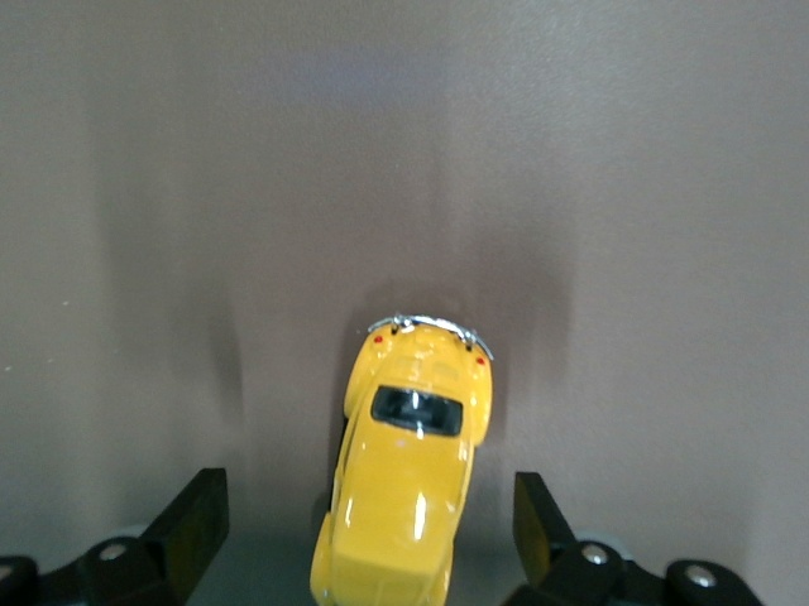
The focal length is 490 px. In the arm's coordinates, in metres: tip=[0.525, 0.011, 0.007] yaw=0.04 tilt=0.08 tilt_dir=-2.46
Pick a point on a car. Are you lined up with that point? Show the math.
Car: at (408, 466)
Where the gripper would land: (375, 482)
Error right in the image ≈ 0.013 m
Error up in the image ≈ 0.019 m
Image right, in the arm's axes = (cos(yaw), sin(yaw)) = (cos(0.04), sin(0.04)) = (0.999, 0.040)
Image up, in the arm's axes = (-sin(yaw), cos(yaw)) = (-0.040, 0.999)
Move = error right * image right + error up * image up = 0.013 * (0.999, 0.040) + 0.019 * (-0.040, 0.999) = (0.012, 0.020) m
Goal = tip + move = (0.525, 0.011) + (0.012, 0.020) = (0.537, 0.031) m
Distance to move = sqrt(0.012^2 + 0.020^2) = 0.023 m
Lined up (within 0.02 m)? 0.023 >= 0.02, so no
